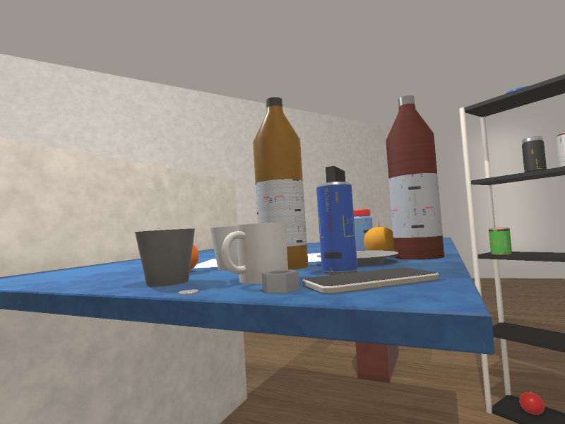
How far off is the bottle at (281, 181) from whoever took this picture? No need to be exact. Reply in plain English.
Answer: Seen from the camera, the bottle at (281, 181) lies at a depth of 57 centimetres.
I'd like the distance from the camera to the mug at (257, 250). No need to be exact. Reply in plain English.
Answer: The mug at (257, 250) has a depth from the camera of 44 centimetres.
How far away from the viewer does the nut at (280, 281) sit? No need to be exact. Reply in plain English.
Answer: The distance between the lens and the nut at (280, 281) is 36 centimetres.
